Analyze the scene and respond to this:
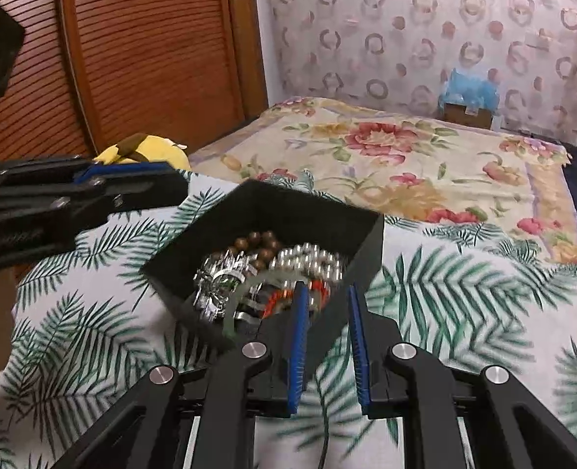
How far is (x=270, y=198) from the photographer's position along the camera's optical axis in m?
0.259

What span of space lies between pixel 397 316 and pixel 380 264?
0.048m

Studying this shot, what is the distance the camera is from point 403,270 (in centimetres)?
23.2

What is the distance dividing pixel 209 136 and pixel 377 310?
117.9 cm

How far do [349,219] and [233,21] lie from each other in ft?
4.207

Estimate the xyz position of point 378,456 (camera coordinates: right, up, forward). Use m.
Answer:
(0.045, -0.127, 0.132)

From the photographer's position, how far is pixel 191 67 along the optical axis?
39.63 inches

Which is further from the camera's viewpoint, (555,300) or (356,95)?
(356,95)

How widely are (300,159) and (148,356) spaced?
2.866 ft

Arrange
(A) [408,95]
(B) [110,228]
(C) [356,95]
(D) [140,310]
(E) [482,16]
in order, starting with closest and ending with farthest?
(D) [140,310] → (B) [110,228] → (E) [482,16] → (A) [408,95] → (C) [356,95]

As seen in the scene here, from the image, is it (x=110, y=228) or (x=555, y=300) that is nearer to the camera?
(x=555, y=300)

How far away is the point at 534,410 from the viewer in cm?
4.5

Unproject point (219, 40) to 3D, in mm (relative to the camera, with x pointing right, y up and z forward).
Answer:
(-320, 807, 1069)

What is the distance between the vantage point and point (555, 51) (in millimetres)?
991

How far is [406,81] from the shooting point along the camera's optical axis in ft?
5.562

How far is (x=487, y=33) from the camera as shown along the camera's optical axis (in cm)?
121.7

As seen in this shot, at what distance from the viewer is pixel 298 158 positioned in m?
1.003
